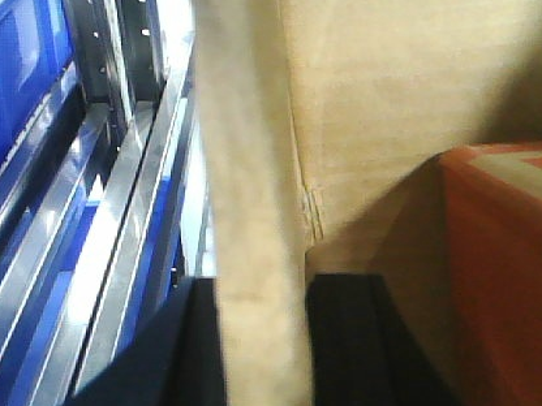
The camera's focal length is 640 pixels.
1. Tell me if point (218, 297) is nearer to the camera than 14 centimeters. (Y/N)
Y
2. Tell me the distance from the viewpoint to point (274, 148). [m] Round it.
0.08 meters
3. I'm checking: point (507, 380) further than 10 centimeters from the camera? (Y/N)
Y
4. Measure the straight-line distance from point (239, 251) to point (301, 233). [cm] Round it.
1 centimeter
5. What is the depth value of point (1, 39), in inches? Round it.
28 inches
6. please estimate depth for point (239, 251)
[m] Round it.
0.08 meters
